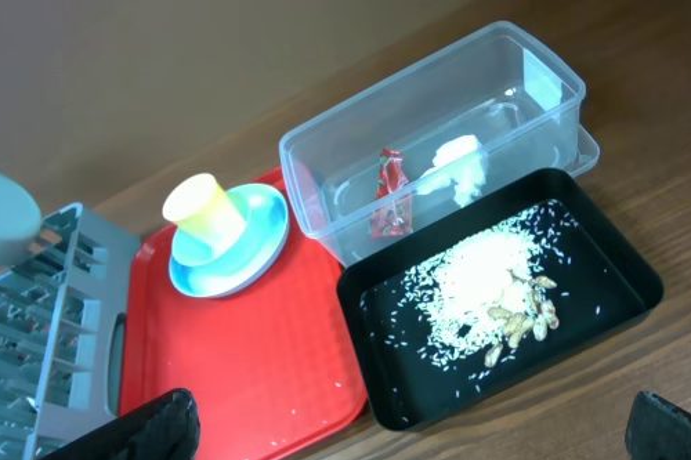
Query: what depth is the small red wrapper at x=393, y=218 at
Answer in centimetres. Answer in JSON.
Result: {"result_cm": 46.0}
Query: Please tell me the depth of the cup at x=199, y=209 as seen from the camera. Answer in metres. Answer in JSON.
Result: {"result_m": 0.535}
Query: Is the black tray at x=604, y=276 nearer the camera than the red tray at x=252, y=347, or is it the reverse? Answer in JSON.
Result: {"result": "black tray"}
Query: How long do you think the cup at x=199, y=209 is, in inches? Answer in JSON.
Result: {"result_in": 3.9}
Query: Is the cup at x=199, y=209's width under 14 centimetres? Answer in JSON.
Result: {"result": true}
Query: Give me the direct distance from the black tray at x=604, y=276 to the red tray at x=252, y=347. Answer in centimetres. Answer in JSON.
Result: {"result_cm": 38.4}
